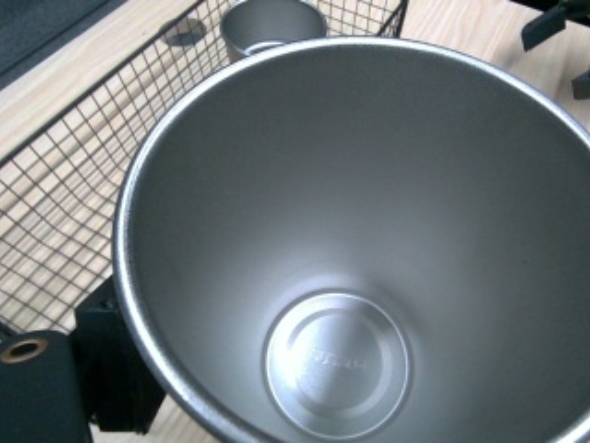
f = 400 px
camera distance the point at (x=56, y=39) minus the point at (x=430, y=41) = 109.7 centimetres.
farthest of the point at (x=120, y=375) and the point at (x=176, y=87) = The point at (x=176, y=87).
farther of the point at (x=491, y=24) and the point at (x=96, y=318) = The point at (x=491, y=24).
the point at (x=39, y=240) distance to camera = 30.5 centimetres.
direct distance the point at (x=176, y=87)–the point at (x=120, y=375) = 35.6 centimetres.
